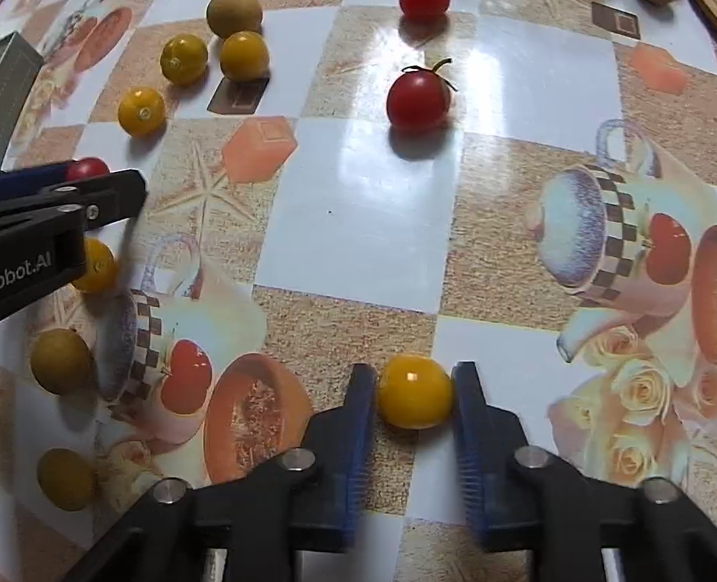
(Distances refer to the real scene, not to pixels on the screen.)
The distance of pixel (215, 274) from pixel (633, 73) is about 18.9 cm.
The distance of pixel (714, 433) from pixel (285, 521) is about 14.3 cm.
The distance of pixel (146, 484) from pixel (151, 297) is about 7.3 cm.
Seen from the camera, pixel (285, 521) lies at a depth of 6.6 cm.
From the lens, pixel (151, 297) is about 15.3 cm away.
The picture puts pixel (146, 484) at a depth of 14.0 cm.
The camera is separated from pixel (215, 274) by 15.0 cm.
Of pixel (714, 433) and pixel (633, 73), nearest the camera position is pixel (714, 433).
